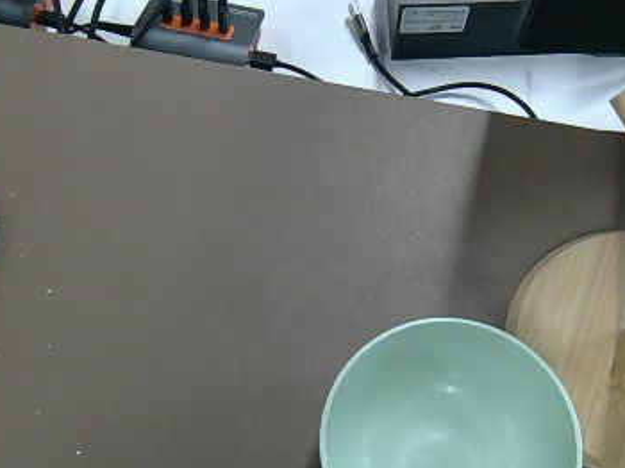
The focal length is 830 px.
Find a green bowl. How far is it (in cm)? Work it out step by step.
Location: (449, 427)
Endpoints: (320, 448), (581, 448)
Size in the image = 581 - 320 = 261 px
True size ~ 13.4 cm
Distance = focal length * true size / size in the image = 830 * 13.4 / 261 = 42.6 cm
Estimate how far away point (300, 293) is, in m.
0.51
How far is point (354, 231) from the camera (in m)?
0.52
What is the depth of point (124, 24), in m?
0.66
